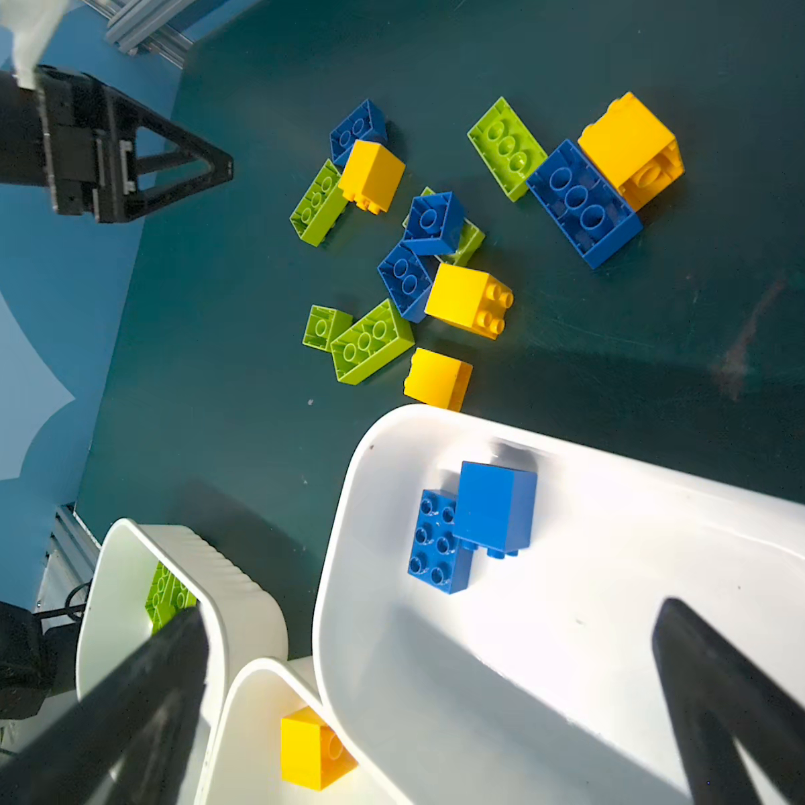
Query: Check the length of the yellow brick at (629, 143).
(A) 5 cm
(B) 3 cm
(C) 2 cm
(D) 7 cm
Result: A
